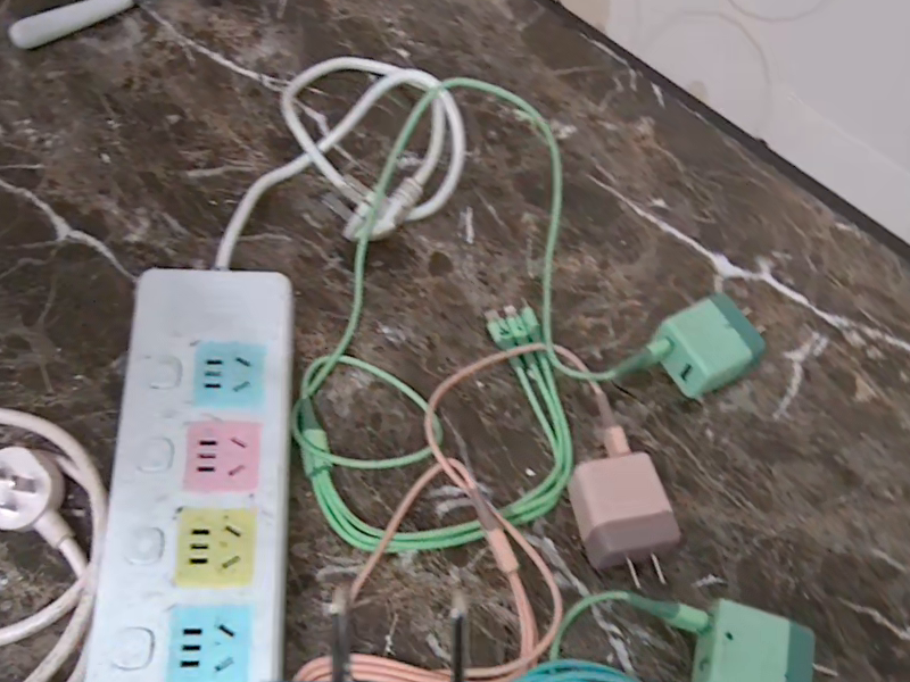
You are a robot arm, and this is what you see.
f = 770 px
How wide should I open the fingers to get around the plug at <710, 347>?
5.2cm
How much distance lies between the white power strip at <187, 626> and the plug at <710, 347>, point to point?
29.7cm
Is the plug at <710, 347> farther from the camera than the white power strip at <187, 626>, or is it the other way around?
the plug
